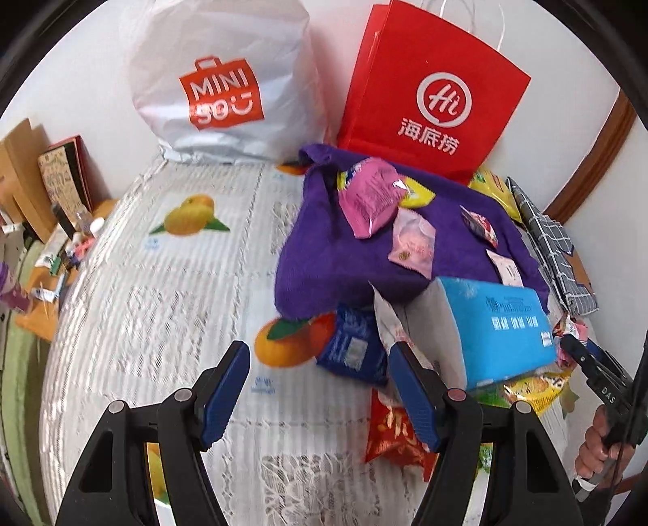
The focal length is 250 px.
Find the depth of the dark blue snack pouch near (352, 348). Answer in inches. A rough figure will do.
7 in
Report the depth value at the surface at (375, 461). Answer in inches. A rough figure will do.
5 in
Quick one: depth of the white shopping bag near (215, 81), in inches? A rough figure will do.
7 in
